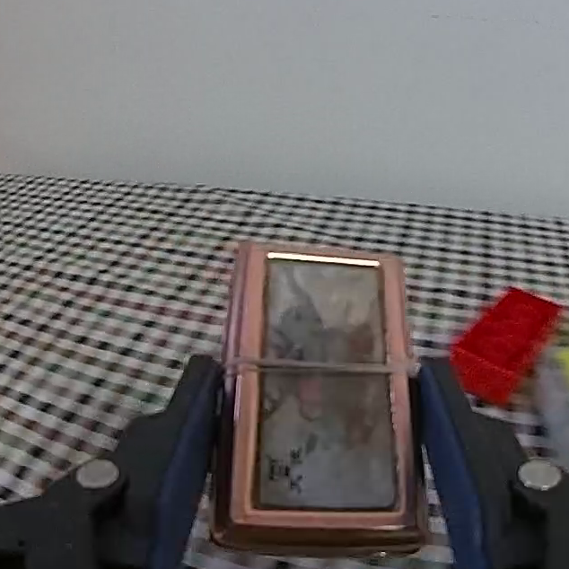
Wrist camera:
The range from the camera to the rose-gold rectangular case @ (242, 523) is 9.7 cm.
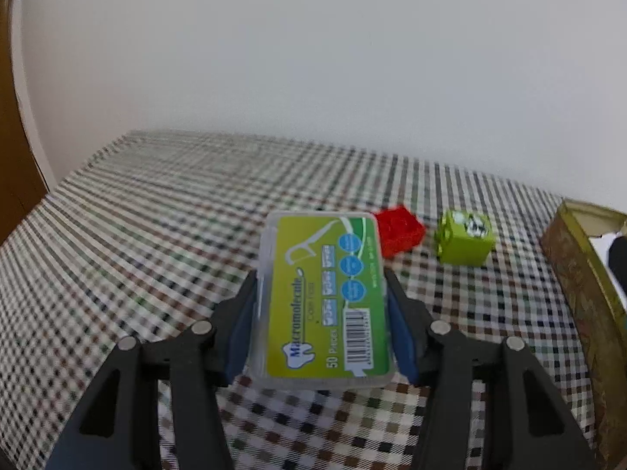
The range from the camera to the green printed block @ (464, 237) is 20.8 cm.
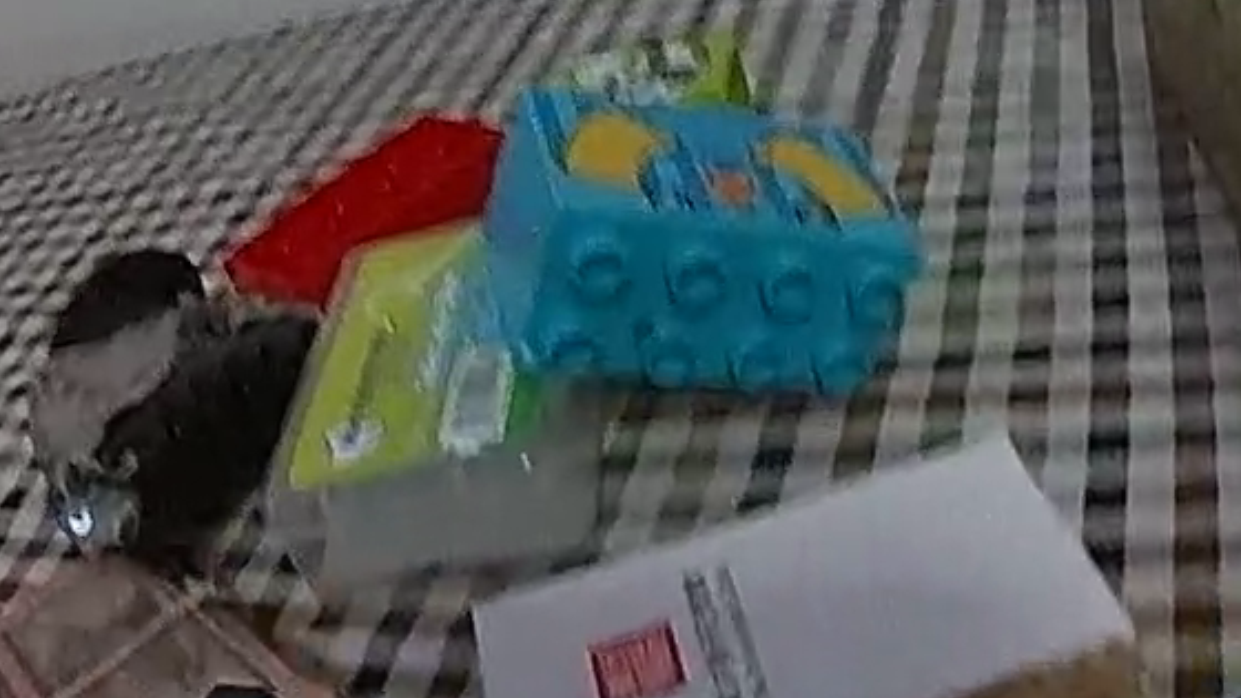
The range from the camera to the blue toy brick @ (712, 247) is 21.5 cm.
